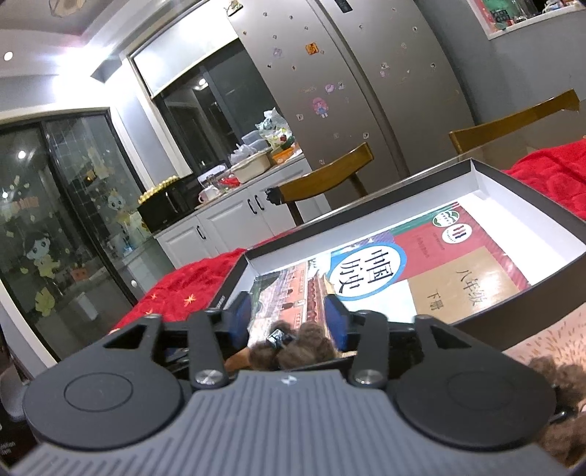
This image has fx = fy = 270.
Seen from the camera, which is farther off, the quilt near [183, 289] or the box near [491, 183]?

The quilt

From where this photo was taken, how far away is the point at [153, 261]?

2181mm

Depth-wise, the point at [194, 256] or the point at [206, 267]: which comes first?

The point at [206, 267]

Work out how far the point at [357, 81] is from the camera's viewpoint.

1156mm

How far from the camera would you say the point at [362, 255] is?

282mm

